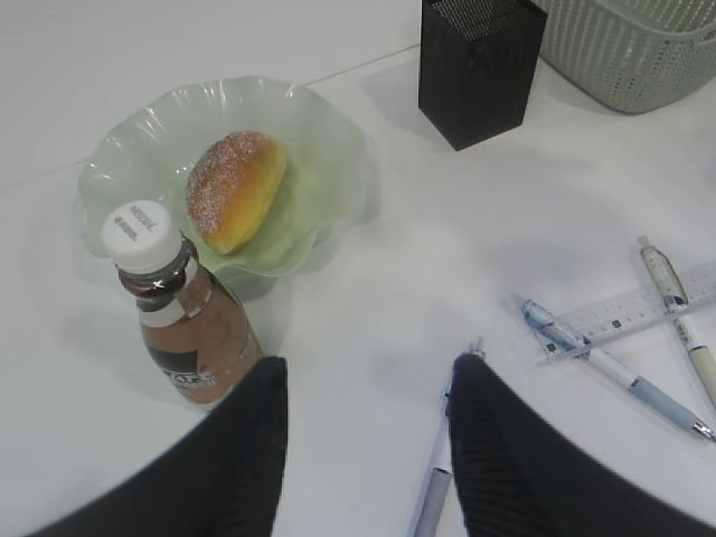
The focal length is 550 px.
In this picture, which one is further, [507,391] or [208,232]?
[208,232]

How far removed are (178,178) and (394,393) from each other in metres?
0.262

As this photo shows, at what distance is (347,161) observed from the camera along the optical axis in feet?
1.446

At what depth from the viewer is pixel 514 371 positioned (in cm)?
37.1

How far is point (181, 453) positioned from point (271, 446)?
0.023 meters

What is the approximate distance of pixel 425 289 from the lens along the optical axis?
413mm

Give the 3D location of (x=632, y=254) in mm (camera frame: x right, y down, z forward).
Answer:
(208, 3, 421)

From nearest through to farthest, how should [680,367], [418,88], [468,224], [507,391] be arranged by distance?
1. [507,391]
2. [680,367]
3. [468,224]
4. [418,88]

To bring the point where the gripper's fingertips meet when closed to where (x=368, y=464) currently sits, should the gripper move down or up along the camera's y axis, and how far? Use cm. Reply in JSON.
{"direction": "down", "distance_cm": 10.1}

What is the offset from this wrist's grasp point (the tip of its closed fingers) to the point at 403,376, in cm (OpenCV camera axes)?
(2.8, 5.4, 25.3)

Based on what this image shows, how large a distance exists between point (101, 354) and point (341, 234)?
7.78 inches

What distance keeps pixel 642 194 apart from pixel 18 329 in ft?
1.630

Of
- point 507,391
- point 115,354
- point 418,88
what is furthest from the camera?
point 418,88

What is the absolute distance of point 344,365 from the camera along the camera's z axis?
380 millimetres

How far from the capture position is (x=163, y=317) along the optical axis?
11.01 inches

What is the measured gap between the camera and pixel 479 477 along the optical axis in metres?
0.097

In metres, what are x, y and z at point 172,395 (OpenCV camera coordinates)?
(-0.126, 0.098, 0.374)

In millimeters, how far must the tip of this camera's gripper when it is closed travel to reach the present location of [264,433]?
32

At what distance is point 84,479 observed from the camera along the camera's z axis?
1.135 feet

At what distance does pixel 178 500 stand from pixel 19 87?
643 millimetres

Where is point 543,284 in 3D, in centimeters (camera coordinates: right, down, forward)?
(13.6, 2.6, 40.9)

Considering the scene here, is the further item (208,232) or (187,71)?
(187,71)

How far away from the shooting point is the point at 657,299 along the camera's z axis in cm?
39.4

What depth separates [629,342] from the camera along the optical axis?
1.241 feet

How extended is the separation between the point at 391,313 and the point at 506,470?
32.0 centimetres

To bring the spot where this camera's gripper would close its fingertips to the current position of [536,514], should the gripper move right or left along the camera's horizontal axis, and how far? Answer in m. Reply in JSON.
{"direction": "right", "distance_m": 0.019}
